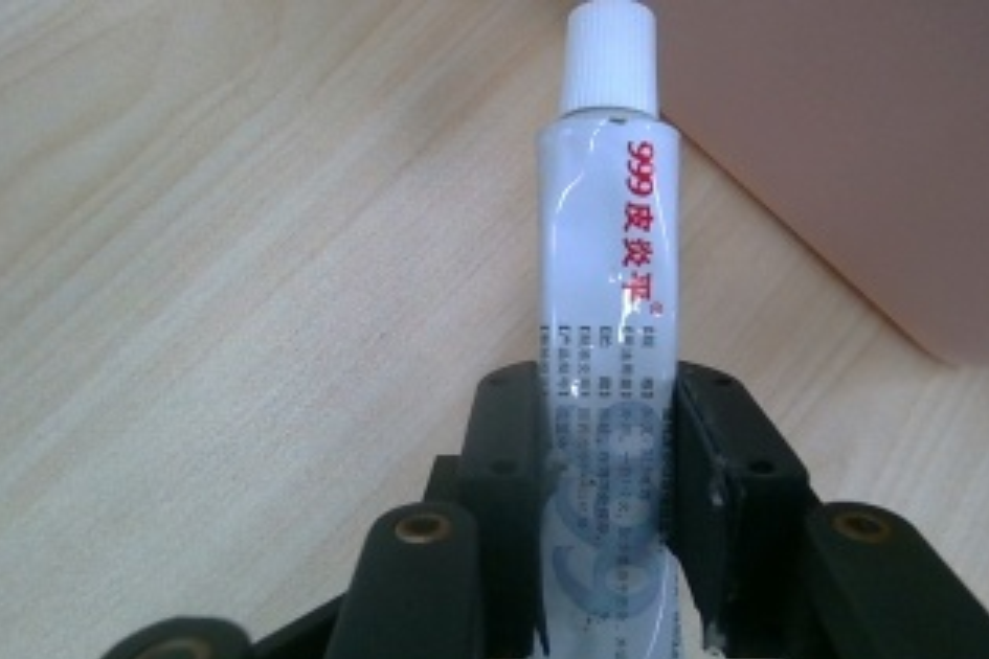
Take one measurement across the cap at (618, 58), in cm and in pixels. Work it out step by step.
Actual size ≈ 1.3 cm
Endpoints: (566, 58), (654, 58)
Size in pixels = 654 - 566 = 88 px
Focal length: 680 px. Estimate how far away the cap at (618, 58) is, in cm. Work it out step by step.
Depth = focal length · actual size / size in pixels = 680 · 1.3 / 88 = 10.0 cm
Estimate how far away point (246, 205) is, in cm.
14.5
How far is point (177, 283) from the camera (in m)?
0.139
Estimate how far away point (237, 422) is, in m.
0.137
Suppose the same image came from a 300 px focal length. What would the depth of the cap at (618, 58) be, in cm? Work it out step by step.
Depth = focal length · actual size / size in pixels = 300 · 1.3 / 88 = 4.4 cm
